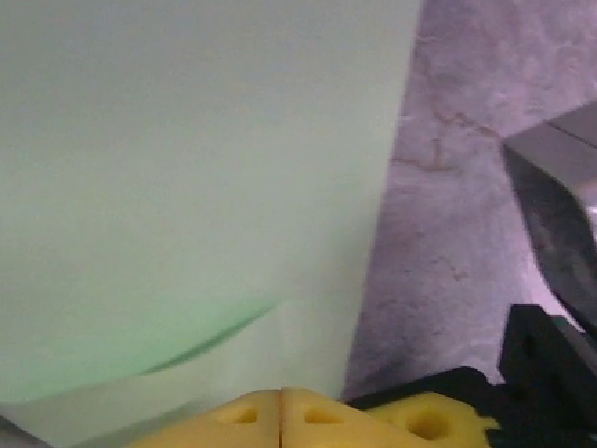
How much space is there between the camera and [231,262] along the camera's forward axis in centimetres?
11.4

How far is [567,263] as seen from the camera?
11.2cm

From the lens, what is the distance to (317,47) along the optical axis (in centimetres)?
11.8

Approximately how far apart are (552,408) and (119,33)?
12.4 cm

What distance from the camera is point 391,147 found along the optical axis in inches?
5.83

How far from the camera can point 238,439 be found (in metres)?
0.073

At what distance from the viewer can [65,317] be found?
8.9 cm

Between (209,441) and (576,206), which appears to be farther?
(576,206)

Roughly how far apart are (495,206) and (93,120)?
162mm

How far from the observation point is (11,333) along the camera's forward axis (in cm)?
8.3

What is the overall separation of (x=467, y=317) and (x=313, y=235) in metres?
0.106

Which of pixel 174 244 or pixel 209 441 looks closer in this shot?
pixel 209 441

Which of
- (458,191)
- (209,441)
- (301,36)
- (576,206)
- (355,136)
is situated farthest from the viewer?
(458,191)

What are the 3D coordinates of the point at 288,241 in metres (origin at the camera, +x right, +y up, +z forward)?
(-0.003, -0.004, 0.126)

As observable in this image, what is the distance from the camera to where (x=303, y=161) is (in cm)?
12.3

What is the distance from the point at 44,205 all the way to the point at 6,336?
21 mm

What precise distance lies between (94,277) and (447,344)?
14.7cm

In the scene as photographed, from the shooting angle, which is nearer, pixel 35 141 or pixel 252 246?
pixel 35 141

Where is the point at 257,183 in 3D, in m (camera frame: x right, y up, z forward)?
(-0.009, 0.009, 0.114)

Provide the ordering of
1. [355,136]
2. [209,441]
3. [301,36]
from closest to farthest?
[209,441] → [301,36] → [355,136]

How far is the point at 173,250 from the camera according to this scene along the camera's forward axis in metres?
0.102

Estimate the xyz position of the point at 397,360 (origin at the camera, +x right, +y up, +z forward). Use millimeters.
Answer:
(32, -44, 178)
